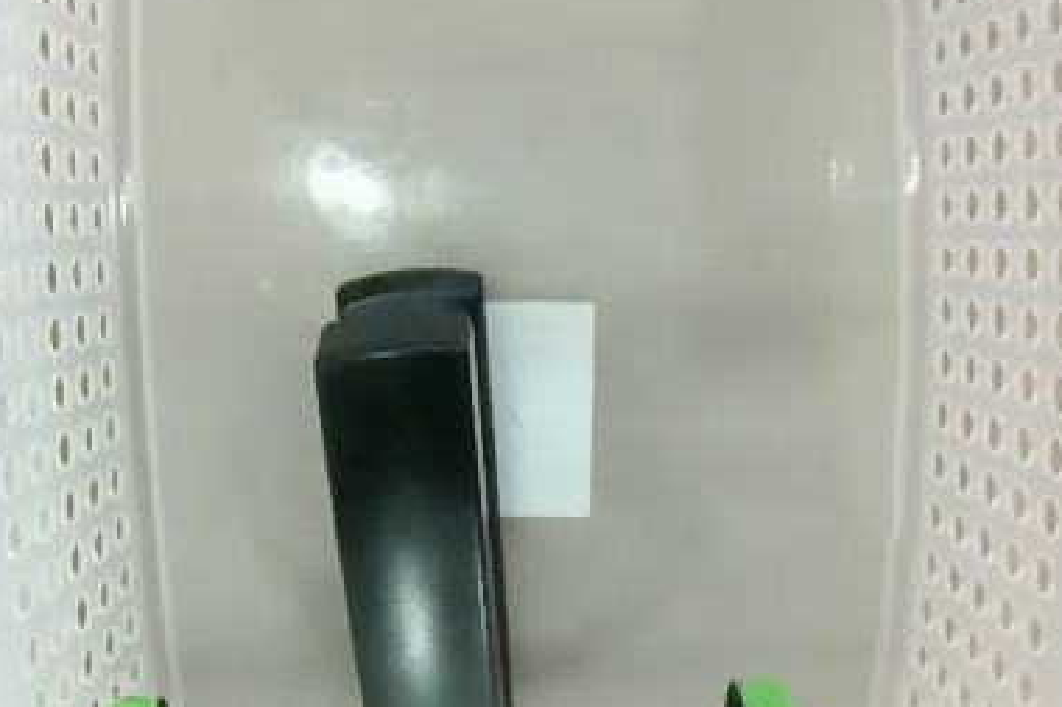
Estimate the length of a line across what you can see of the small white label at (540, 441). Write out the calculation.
Real size ≈ 5.0 cm
Opposite edges: (540, 303), (540, 518)
Size in pixels = 518 − 303 = 215 px
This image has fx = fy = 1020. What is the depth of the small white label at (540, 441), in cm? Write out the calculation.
Distance from the camera = focal length × real size ÷ size in pixels = 1020 × 5.0 ÷ 215 = 23.7 cm
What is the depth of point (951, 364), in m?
0.207
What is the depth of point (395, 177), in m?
0.226
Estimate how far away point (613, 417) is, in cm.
23.2
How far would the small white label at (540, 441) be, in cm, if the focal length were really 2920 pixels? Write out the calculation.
Distance from the camera = focal length × real size ÷ size in pixels = 2920 × 5.0 ÷ 215 = 67.9 cm
